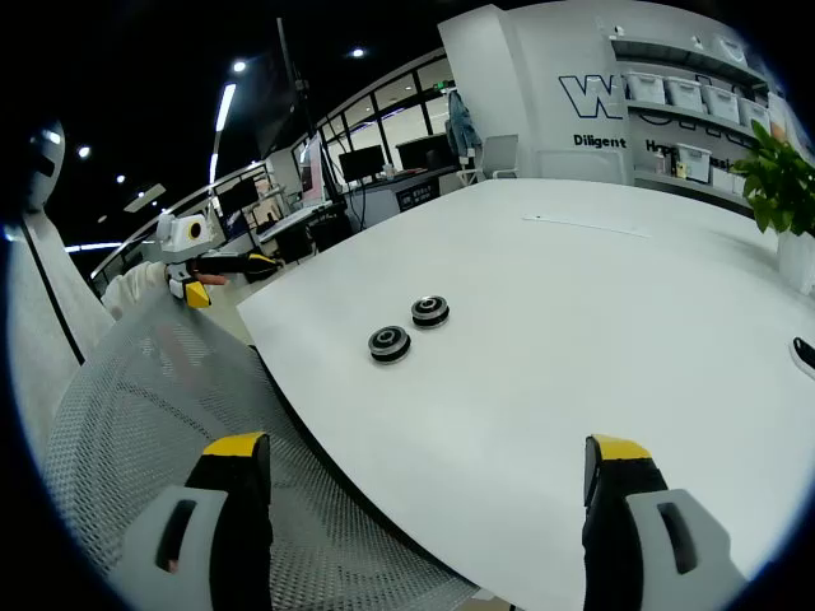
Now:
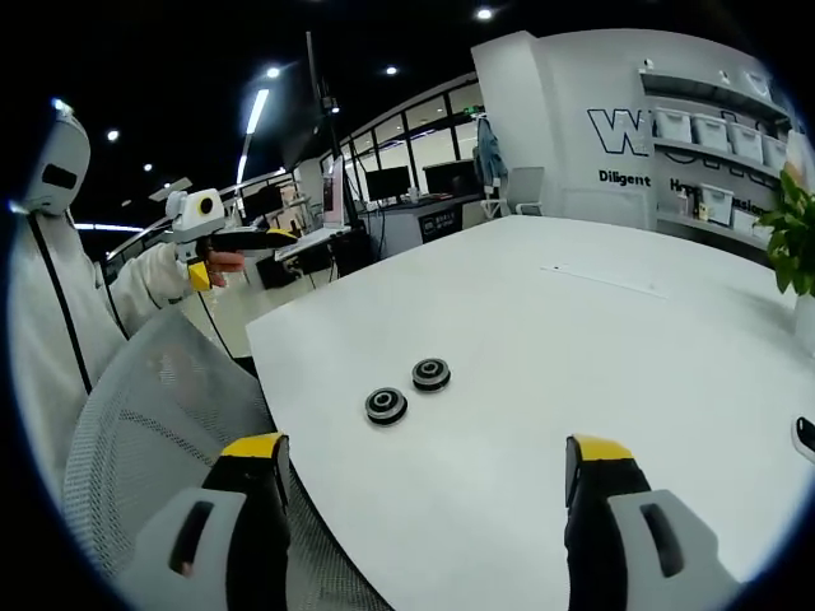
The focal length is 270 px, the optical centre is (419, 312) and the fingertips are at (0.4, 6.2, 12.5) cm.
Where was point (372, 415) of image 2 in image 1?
[376, 353]
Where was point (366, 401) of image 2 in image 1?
[369, 340]
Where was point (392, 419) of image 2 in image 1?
[396, 354]
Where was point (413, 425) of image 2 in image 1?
[417, 360]
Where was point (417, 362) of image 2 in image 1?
[415, 300]
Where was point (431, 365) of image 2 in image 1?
[429, 301]
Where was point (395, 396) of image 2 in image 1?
[397, 333]
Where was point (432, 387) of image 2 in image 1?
[432, 322]
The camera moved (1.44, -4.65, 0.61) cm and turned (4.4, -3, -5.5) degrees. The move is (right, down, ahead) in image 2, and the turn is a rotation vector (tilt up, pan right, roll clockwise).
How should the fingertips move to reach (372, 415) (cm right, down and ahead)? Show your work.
In image 1: (376, 353)
Lens distortion: too large to triangulate
Depth ≈ 25.3 cm
Right of the camera ≈ -4.7 cm
Down from the camera ≈ 10.3 cm
Offset = (right, down, depth) - fingertips = (-4.7, 10.3, 25.3) - (0.4, 6.2, 12.5) = (-5.1, 4.1, 12.8) cm
Would the fingertips close on that exact spot? no
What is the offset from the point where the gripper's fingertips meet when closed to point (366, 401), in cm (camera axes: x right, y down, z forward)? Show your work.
In image 1: (369, 340)
Lens distortion: too large to triangulate
Depth ≈ 27.1 cm
Right of the camera ≈ -5.7 cm
Down from the camera ≈ 9.5 cm
Offset = (right, down, depth) - fingertips = (-5.7, 9.5, 27.1) - (0.4, 6.2, 12.5) = (-6.1, 3.3, 14.6) cm
Would the fingertips close on that exact spot? no
